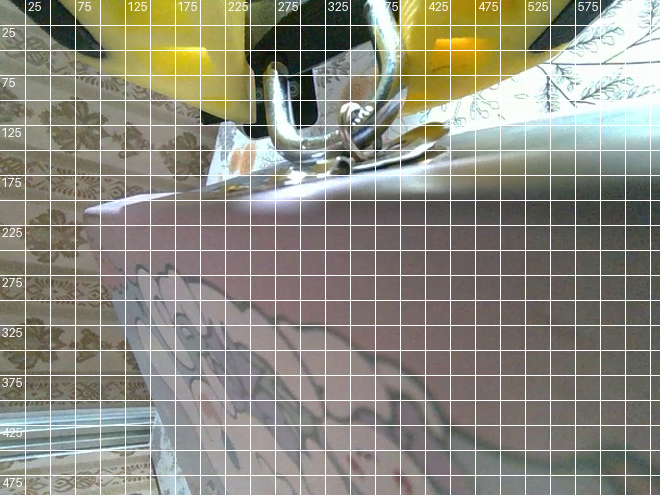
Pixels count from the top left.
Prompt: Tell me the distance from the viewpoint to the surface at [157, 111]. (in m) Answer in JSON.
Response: {"estimate_m": 0.537}

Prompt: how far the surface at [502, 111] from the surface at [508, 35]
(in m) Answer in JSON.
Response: {"estimate_m": 0.122}

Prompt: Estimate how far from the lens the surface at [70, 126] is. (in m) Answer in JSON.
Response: {"estimate_m": 0.489}

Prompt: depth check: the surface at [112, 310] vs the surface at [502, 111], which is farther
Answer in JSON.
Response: {"estimate": "surface at [112, 310]"}

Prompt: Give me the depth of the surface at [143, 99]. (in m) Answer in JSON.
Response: {"estimate_m": 0.526}

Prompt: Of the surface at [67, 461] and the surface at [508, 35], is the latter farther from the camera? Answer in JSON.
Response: {"estimate": false}

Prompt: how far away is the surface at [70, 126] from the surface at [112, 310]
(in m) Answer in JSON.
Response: {"estimate_m": 0.247}

